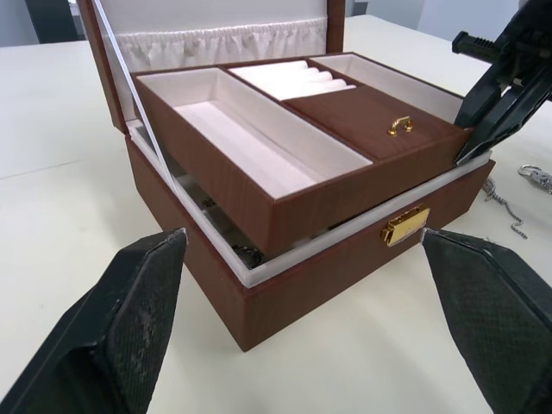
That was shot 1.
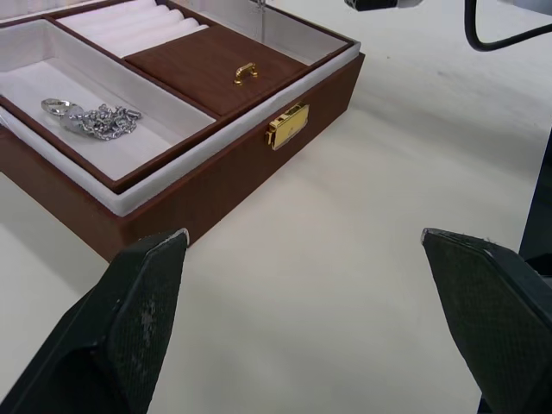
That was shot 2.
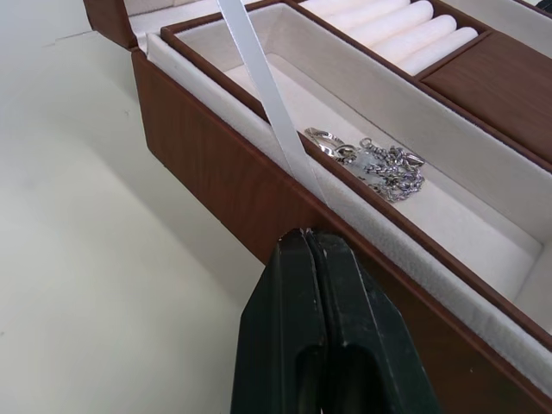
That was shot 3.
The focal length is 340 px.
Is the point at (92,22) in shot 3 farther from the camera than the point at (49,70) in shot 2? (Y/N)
N
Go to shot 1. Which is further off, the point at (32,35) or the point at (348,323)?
the point at (32,35)
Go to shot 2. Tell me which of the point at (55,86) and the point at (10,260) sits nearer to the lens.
the point at (10,260)
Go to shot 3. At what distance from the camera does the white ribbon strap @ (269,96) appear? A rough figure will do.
approximately 9 cm
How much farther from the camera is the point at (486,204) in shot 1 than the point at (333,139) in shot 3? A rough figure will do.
17 cm
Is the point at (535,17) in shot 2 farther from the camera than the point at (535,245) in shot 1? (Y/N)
Y
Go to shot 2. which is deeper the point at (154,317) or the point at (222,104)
the point at (222,104)
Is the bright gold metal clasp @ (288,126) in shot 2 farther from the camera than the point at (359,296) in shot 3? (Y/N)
Y
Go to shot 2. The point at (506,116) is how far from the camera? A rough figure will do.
approximately 34 cm
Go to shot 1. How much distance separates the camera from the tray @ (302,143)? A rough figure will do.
approximately 20 cm
